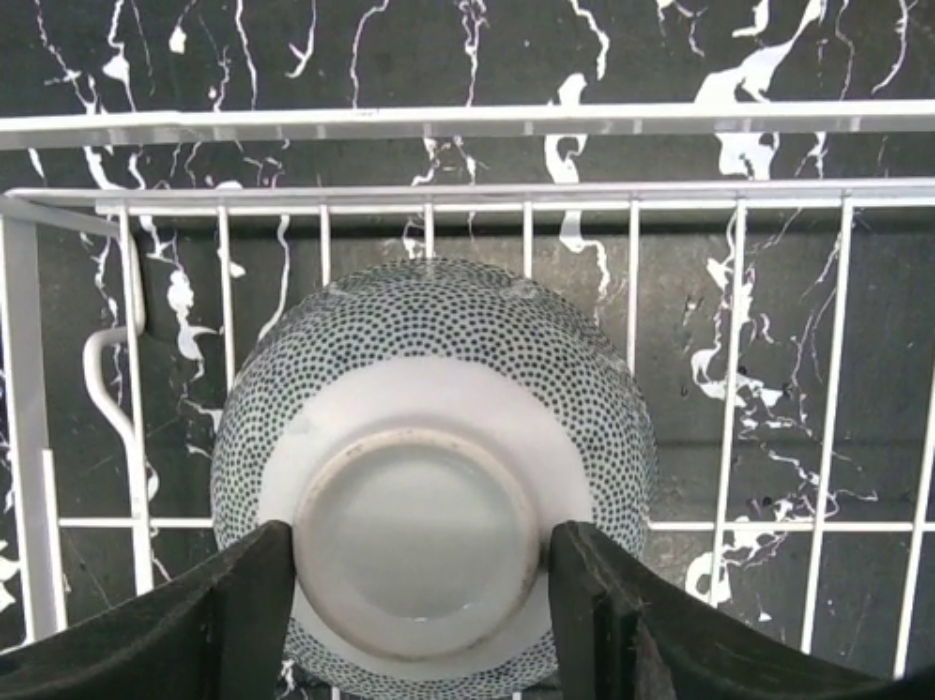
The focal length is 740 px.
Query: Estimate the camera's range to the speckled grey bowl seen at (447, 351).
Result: Around 0.143 m.
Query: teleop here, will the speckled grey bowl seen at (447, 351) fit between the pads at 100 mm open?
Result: Yes.
